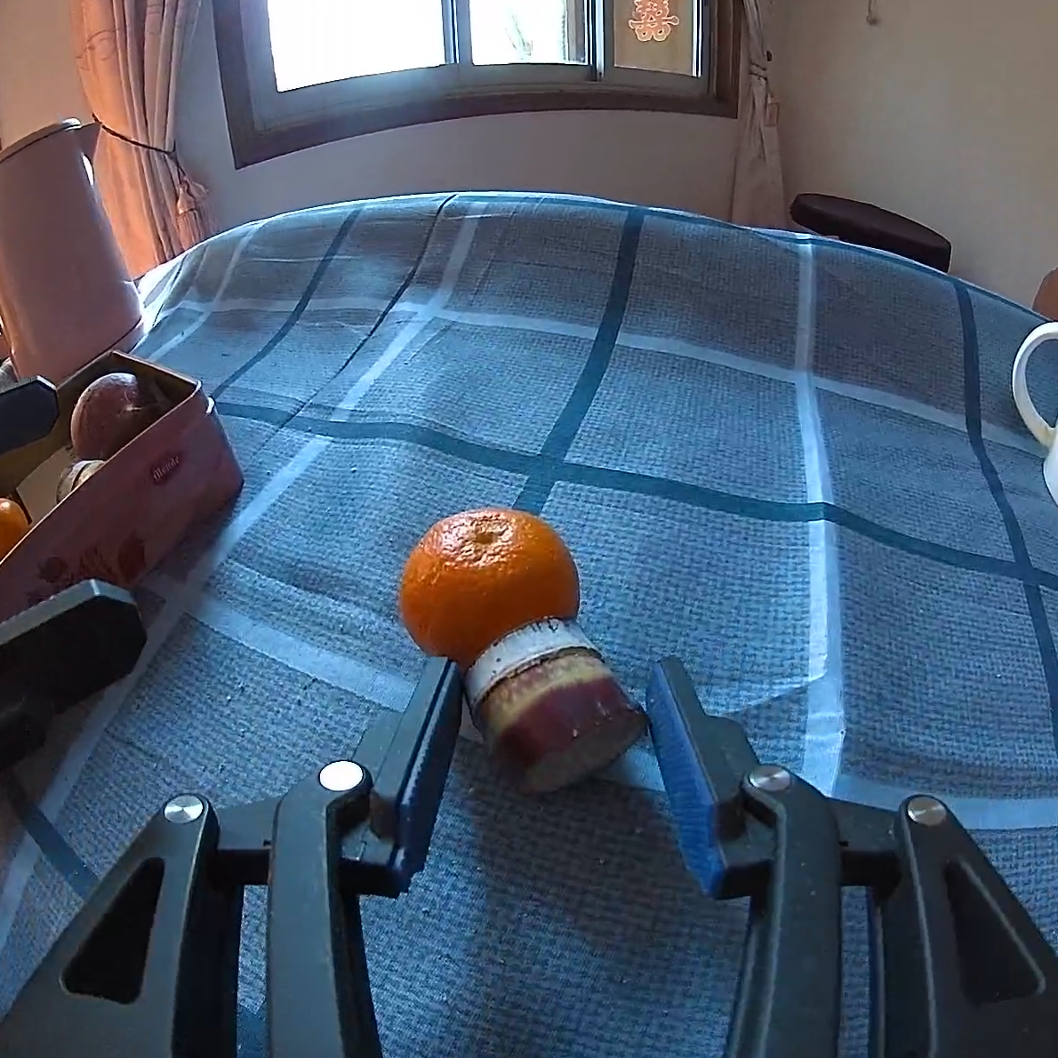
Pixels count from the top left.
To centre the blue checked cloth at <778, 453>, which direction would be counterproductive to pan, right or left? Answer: left
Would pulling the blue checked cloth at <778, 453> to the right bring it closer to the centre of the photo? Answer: no
